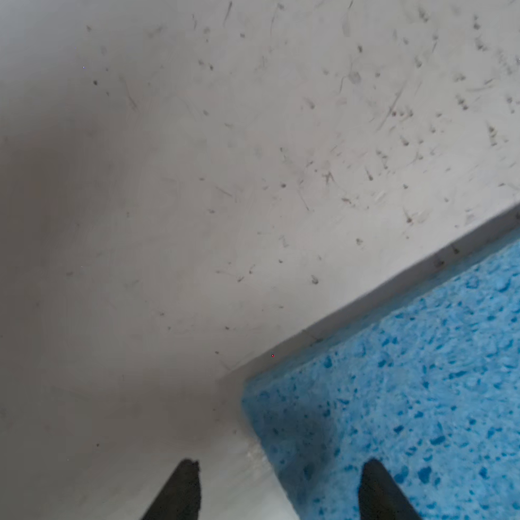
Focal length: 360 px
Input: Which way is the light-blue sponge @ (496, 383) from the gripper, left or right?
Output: right
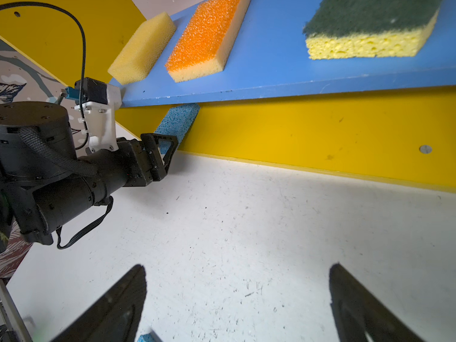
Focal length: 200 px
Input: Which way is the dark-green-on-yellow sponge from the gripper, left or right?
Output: right
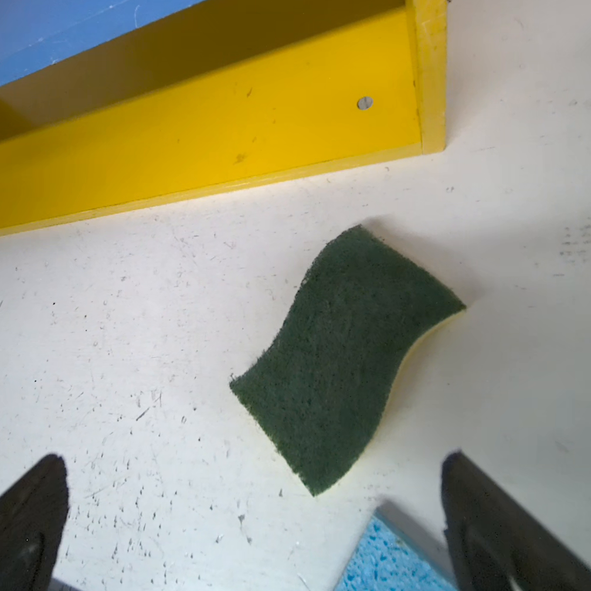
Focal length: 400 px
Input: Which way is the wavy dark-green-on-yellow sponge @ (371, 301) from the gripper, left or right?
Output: right
